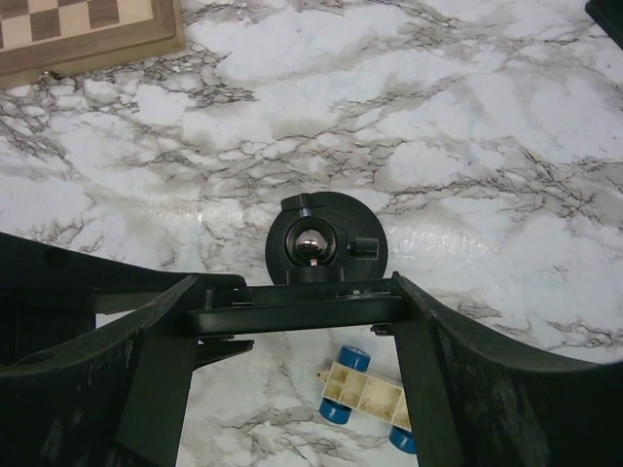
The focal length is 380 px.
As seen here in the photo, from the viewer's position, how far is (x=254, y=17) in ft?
1.262

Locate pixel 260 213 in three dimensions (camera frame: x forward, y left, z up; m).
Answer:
(0.368, 0.052, 0.021)

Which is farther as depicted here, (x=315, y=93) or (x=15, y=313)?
(x=315, y=93)

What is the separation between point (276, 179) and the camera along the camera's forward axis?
1.211 ft

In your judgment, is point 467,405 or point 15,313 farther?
point 15,313

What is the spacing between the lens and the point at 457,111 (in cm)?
36.0

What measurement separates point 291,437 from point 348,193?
232 mm

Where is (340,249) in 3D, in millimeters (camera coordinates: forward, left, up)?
(187, -13, -7)

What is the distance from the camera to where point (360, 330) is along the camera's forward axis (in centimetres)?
35.2

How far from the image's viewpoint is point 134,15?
0.369m

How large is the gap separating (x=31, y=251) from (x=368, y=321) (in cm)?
11.8

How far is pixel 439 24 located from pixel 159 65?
284 millimetres

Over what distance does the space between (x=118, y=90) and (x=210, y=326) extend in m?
0.373

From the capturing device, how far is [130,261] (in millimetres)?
375

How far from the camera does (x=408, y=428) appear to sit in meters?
0.320

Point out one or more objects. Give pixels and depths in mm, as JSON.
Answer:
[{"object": "phone stand", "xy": [326, 255], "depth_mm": 183}, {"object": "black phone", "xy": [292, 316], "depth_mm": 109}]

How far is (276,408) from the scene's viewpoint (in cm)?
35.3

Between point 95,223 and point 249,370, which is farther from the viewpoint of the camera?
point 95,223
